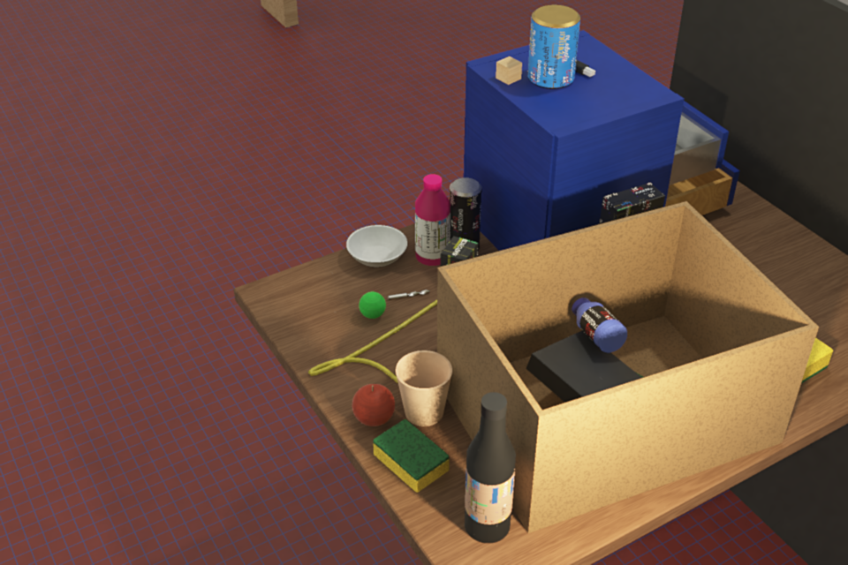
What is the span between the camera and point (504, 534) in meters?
1.361

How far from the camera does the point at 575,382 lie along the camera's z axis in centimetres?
144.1

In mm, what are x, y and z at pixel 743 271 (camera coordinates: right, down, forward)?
(440, -15, 1458)

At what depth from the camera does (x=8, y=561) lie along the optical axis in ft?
7.239

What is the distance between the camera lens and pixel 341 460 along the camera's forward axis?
95.08 inches

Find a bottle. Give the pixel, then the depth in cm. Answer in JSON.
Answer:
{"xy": [489, 474], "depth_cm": 127.2}

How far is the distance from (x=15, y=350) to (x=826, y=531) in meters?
1.964

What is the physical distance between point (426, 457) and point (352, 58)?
106.31 inches

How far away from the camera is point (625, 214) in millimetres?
1591

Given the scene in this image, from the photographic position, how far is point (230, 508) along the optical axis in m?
2.310

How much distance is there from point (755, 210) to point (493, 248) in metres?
0.493

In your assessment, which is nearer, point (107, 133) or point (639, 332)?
point (639, 332)

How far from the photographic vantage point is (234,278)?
291.9cm

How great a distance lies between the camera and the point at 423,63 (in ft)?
12.695

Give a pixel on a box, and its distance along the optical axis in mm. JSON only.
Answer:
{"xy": [579, 368], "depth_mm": 1468}

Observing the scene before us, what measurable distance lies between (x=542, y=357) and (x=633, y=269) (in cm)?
23.3

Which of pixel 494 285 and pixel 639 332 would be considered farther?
pixel 639 332

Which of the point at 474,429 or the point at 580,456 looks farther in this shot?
the point at 474,429

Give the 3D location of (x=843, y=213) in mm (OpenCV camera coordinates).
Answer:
(710, -117, 1791)
